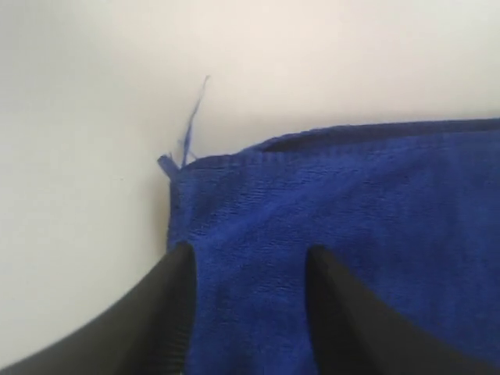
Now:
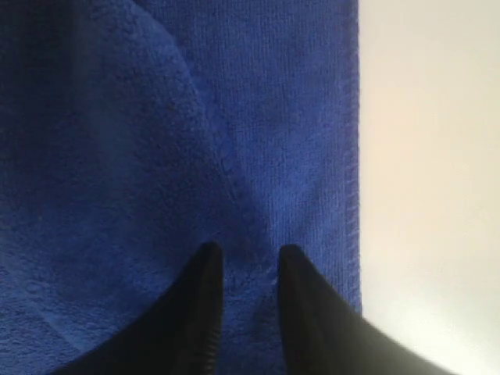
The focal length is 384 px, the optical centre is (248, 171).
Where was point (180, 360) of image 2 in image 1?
on the gripper
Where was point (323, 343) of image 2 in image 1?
on the gripper
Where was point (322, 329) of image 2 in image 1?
on the gripper
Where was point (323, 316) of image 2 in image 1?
on the gripper
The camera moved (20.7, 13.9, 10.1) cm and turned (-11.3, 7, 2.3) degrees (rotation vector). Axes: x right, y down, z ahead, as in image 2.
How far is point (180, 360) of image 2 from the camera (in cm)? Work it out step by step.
Match in image 1: it moves with the camera, so can't triangulate
Depth by eye ~ 6.1 cm
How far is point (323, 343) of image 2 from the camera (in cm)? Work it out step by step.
Match in image 1: it moves with the camera, so can't triangulate
Depth by eye ~ 6.8 cm
